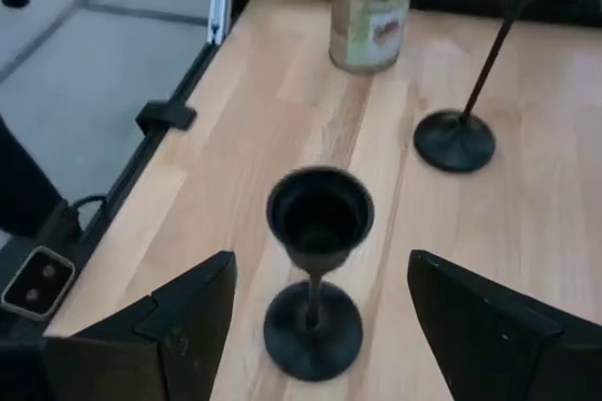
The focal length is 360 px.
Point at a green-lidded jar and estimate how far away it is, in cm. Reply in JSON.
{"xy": [368, 20], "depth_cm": 33.3}
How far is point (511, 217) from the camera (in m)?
0.28
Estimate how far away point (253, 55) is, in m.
0.41
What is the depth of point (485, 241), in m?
0.28
